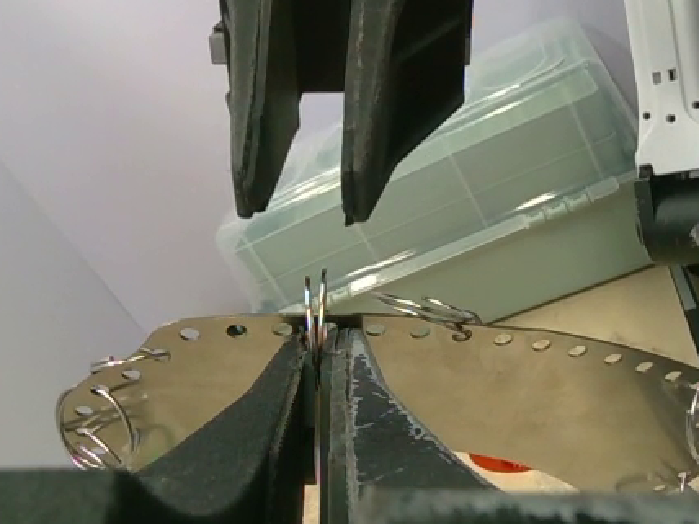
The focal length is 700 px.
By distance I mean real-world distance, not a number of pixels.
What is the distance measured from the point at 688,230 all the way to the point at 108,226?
2.561 feet

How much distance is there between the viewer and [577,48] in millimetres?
597

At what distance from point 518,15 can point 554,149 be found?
209mm

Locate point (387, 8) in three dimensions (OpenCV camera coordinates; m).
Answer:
(0.008, -0.053, 0.144)

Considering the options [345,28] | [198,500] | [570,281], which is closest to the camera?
[198,500]

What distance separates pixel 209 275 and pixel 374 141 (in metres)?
0.90

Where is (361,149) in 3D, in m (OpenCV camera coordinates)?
(0.002, -0.022, 0.136)

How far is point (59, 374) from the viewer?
0.94 meters

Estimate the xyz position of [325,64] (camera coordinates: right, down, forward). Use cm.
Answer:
(-0.7, -5.8, 20.3)

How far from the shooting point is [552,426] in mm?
176

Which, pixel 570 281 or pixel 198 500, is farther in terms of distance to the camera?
pixel 570 281

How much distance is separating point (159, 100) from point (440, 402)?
780mm

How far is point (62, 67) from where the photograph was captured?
870 mm

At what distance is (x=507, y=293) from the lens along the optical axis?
68.9cm

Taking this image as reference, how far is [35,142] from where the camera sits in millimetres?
942

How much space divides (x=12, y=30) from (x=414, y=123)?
2.767ft

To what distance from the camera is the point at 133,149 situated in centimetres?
91.8

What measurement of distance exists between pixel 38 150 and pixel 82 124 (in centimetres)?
8.6

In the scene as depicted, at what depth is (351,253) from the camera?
68.7 centimetres

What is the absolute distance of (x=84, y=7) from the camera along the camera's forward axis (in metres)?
0.82

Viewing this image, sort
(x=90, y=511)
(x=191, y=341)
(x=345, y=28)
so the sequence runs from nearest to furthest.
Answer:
(x=90, y=511) → (x=191, y=341) → (x=345, y=28)

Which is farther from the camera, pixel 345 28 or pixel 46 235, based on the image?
pixel 46 235

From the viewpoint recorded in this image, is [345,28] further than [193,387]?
Yes
